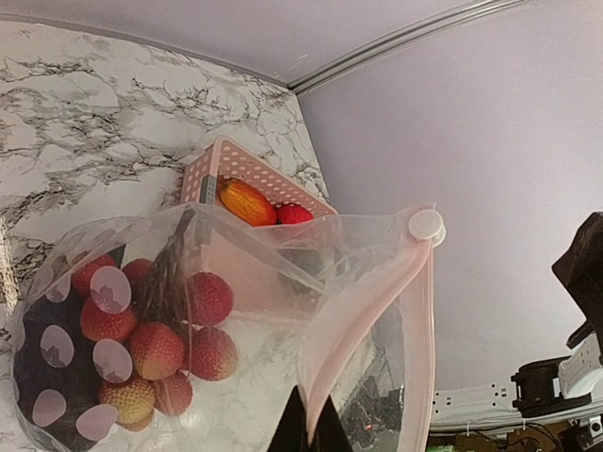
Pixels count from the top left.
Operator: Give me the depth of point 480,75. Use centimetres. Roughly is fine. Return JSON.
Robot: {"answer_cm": 58}
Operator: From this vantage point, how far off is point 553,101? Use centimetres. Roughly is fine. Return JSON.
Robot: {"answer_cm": 50}
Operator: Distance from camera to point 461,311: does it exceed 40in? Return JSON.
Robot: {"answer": false}
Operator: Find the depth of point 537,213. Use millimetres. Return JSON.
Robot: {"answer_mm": 563}
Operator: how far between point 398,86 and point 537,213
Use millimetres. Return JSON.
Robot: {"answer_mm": 429}
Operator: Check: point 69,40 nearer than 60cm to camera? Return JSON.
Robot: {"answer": true}
